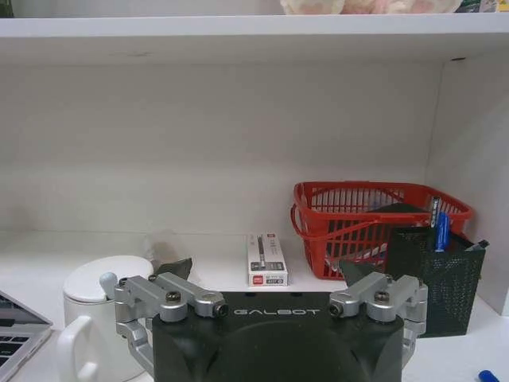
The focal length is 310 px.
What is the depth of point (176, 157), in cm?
60.4
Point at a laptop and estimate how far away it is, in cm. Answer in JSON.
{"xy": [25, 330], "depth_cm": 35.6}
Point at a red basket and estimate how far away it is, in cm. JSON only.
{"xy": [345, 223], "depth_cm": 43.9}
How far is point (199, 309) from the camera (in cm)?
12.2
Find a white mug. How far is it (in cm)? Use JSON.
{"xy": [92, 353], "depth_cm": 28.5}
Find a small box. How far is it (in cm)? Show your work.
Pixel: (267, 270)
Edge pixels: (248, 260), (283, 259)
Size in pixels = √((283 - 248)² + (260 - 259)²) = 35 px
Real size ≈ 5.6 cm
Depth = focal length × real size / size in pixels = 310 × 5.6 / 35 = 49.6 cm
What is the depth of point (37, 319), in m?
0.359
